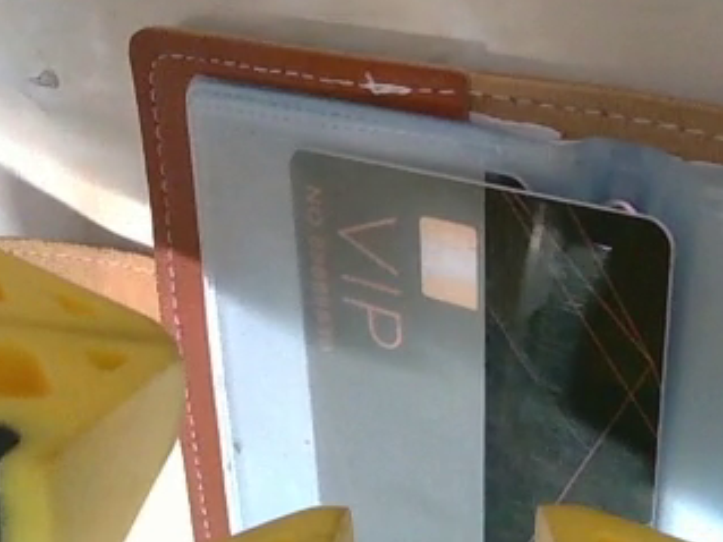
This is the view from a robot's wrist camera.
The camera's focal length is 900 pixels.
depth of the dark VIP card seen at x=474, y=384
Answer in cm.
about 11.5 cm
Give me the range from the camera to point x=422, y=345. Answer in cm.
about 11.8 cm
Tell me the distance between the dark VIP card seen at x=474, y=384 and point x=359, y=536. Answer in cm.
about 3.8 cm
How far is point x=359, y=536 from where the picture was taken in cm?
about 13.9 cm
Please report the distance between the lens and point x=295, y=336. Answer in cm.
about 13.2 cm
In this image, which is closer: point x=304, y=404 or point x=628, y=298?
point x=628, y=298
